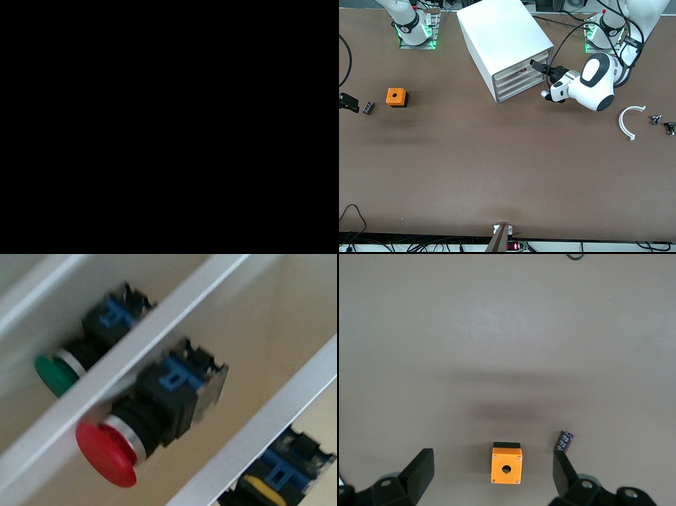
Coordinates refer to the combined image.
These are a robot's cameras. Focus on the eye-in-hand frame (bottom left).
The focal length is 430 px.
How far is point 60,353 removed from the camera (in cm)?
24.9

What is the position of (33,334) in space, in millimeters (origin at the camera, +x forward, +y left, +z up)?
(236, 75, 26)

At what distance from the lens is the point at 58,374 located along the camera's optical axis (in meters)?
0.247

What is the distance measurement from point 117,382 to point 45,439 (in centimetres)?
4.1

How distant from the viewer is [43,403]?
278 millimetres

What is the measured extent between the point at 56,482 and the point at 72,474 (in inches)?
0.43

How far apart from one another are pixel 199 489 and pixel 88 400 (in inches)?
2.48

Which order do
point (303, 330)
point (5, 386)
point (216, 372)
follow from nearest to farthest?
point (216, 372), point (5, 386), point (303, 330)

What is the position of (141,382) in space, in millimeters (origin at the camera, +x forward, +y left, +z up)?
(203, 13, -1)

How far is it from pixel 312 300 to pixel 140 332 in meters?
0.127

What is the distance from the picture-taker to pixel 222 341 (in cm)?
26.0

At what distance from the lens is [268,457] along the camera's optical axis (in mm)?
200

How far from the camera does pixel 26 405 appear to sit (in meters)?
0.266

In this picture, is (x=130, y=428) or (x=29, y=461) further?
(x=130, y=428)

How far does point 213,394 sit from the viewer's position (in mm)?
224

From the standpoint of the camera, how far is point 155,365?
209mm

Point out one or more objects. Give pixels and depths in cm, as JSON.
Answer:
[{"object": "red button", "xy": [143, 429], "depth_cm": 20.0}, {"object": "green button", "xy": [83, 352], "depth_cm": 25.2}]

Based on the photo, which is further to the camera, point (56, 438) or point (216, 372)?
point (216, 372)
